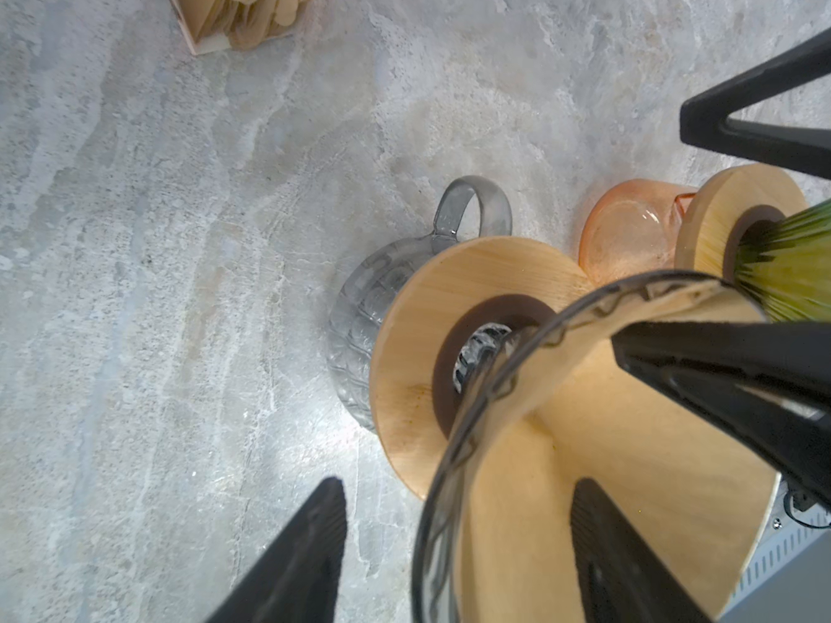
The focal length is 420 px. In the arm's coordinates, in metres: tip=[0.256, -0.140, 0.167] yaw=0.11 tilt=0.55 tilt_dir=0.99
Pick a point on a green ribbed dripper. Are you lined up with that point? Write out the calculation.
Green ribbed dripper: pixel (800, 260)
Where the gripper would land: (403, 413)
Error right in the image ≈ 0.168 m
Error up in the image ≈ 0.046 m
Image right, in the arm's axes = (cos(yaw), sin(yaw)) = (cos(0.11), sin(0.11)) = (0.994, 0.110)
Image up, in the arm's axes = (-sin(yaw), cos(yaw)) = (-0.110, 0.994)
Move = error right × image right + error up × image up = 0.168 × (0.994, 0.110) + 0.046 × (-0.110, 0.994) = (0.162, 0.064) m
Target = tip + move = (0.256, -0.140) + (0.162, 0.064) = (0.418, -0.076) m
Length of the move = √(0.162² + 0.064²) = 0.174 m
Lined up (within 0.02 m)? 0.174 ≥ 0.02, so no
